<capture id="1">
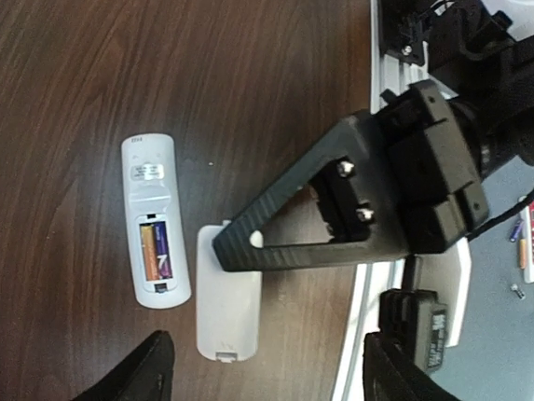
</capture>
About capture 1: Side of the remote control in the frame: left.
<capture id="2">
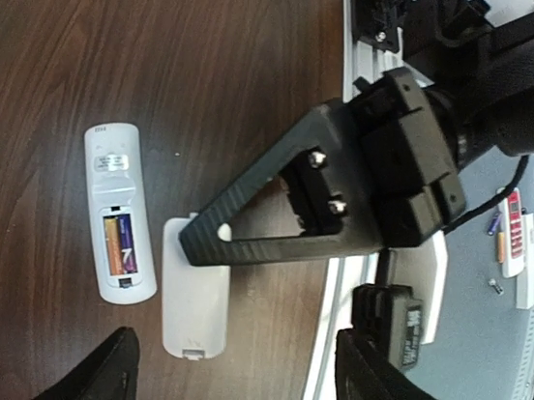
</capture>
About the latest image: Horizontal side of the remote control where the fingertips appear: right
